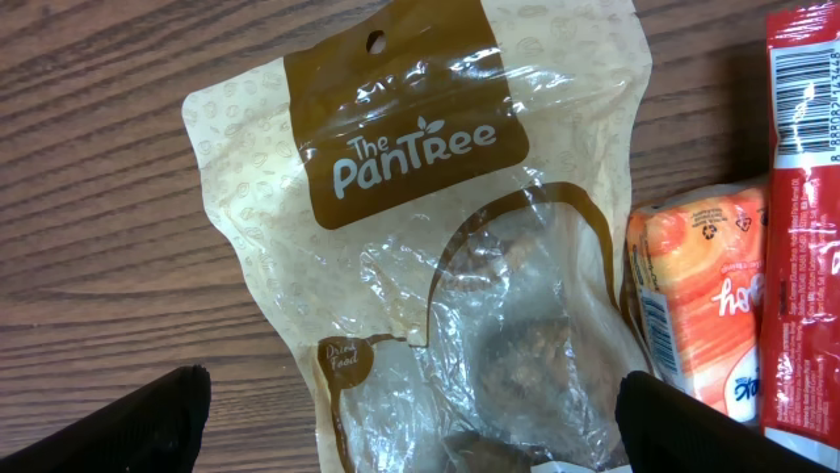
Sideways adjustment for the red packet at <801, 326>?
For the fingers to line up with the red packet at <801, 326>, the hand should shift 11.3 cm right.
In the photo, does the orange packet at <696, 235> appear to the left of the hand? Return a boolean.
False
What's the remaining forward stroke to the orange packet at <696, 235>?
The approach depth from the fingertips to the orange packet at <696, 235> is about 4.6 cm.
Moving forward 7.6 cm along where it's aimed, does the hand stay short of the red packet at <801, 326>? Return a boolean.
False
